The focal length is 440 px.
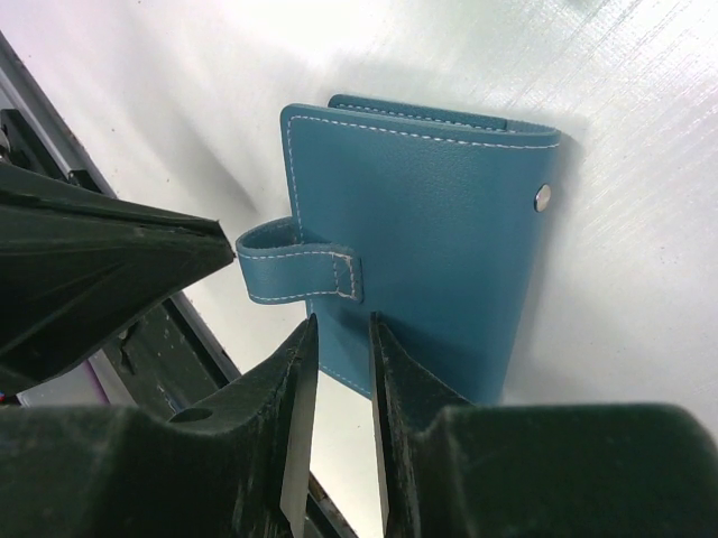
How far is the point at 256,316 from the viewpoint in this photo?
0.716 ft

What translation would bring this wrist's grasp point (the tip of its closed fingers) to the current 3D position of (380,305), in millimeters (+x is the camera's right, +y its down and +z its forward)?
(12, -9, -6)

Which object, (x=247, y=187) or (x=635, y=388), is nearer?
(x=635, y=388)

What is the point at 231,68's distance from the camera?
0.177m

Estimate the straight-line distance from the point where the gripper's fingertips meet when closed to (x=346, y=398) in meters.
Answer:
0.059

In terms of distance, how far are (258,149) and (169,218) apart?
0.047 m

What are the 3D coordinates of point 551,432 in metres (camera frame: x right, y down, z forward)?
(0.014, 0.012, 0.033)

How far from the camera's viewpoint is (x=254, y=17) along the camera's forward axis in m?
0.162

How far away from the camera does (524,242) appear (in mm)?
111

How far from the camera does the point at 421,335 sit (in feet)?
0.454

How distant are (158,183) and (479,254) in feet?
0.633

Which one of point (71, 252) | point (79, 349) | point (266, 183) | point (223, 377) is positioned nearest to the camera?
point (71, 252)

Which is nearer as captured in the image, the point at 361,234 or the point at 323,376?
the point at 361,234

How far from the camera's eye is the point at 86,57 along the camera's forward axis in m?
0.248

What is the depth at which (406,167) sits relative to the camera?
0.116 m

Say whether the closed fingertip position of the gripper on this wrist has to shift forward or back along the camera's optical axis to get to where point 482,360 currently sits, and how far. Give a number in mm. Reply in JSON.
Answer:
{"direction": "back", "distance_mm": 20}

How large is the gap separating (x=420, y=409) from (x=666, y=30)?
95 mm

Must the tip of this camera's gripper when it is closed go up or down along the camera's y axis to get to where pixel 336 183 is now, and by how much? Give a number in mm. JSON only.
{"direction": "up", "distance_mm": 46}

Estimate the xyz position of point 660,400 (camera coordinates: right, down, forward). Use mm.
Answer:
(79, 34, 115)

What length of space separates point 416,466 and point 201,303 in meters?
0.223

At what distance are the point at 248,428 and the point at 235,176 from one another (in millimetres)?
152

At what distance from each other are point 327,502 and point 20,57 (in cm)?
35.6

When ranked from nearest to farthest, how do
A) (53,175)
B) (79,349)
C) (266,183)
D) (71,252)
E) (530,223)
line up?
(530,223) → (71,252) → (79,349) → (266,183) → (53,175)

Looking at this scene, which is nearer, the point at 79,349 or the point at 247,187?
the point at 79,349

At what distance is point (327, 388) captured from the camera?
201 millimetres

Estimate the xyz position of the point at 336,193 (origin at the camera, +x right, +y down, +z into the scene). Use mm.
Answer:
(-8, -24, 133)

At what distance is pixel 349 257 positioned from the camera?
14.0 cm
